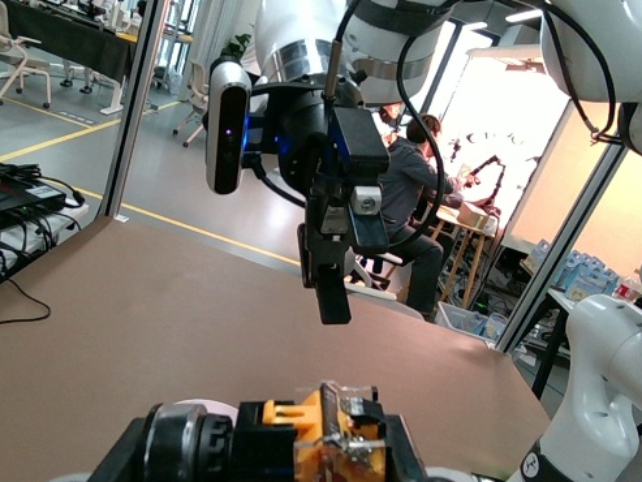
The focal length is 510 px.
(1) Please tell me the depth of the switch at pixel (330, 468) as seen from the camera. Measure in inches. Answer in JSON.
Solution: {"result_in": 5.0}
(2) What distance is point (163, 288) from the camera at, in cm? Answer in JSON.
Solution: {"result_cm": 113.1}
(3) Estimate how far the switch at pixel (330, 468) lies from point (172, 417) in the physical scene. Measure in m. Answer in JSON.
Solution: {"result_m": 0.045}
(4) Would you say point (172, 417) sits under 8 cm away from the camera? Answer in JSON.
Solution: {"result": false}
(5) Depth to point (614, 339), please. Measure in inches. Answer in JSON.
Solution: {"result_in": 28.8}
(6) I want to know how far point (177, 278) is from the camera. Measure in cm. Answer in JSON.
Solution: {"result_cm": 120.1}
